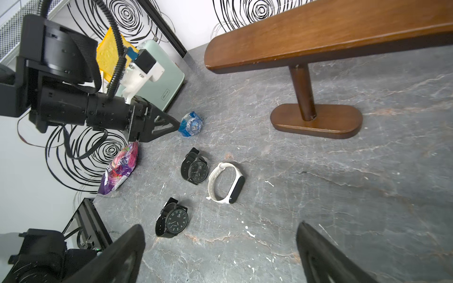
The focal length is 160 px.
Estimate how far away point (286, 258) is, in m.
0.193
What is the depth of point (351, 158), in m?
0.205
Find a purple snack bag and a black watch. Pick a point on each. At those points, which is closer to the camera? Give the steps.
Purple snack bag: pixel (118, 170), depth ≈ 48.2 cm
Black watch: pixel (194, 166), depth ≈ 30.3 cm
Compare the depths: 30.3 < 48.2
Answer: black watch
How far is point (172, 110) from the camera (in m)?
0.548
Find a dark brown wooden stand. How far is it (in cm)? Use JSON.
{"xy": [331, 121], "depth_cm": 22.5}
